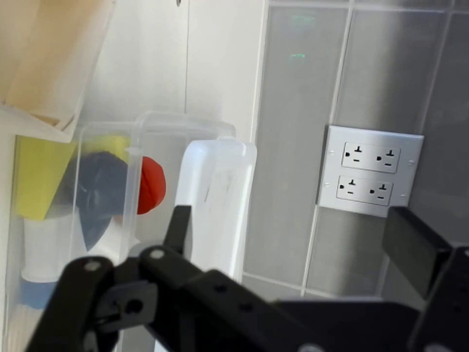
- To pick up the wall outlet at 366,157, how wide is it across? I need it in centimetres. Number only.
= 3.1
